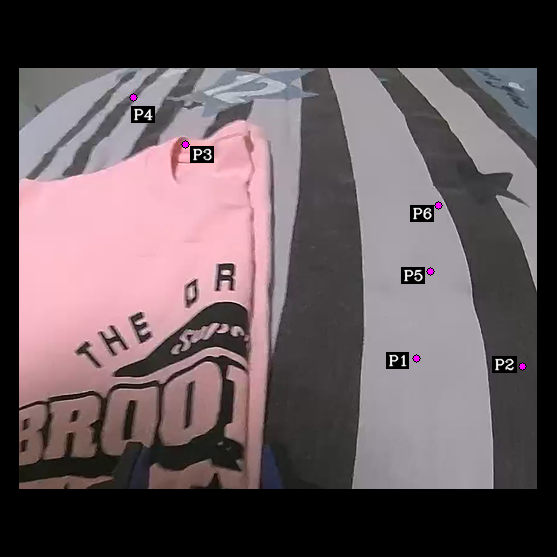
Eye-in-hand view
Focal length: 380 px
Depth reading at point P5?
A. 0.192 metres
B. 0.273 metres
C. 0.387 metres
A. 0.192 metres
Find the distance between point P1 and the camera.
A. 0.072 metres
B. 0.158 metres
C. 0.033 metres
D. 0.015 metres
B. 0.158 metres
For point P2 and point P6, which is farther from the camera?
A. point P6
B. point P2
A. point P6
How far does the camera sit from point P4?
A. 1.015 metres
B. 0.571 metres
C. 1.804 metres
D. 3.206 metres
B. 0.571 metres
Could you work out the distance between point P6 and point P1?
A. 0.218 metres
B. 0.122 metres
B. 0.122 metres
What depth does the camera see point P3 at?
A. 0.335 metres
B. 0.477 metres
A. 0.335 metres
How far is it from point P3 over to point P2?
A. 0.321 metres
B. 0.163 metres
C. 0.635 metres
A. 0.321 metres
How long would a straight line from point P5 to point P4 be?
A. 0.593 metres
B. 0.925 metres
A. 0.593 metres
